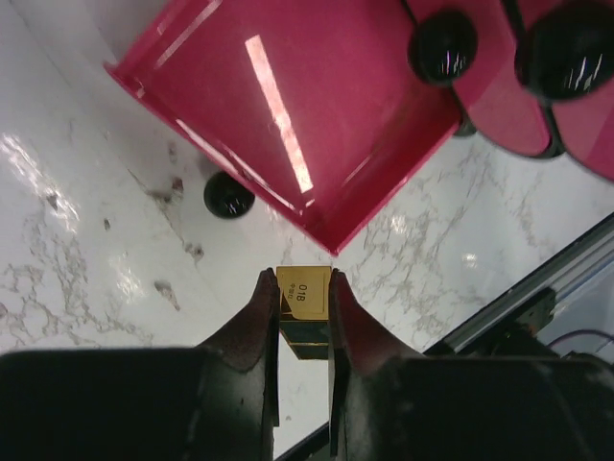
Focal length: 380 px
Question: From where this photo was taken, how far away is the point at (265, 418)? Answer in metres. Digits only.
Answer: 0.061

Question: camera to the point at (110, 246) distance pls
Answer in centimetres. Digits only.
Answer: 23.1

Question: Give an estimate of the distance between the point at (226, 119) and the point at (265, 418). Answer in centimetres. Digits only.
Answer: 19.3

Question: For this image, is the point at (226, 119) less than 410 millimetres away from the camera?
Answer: yes

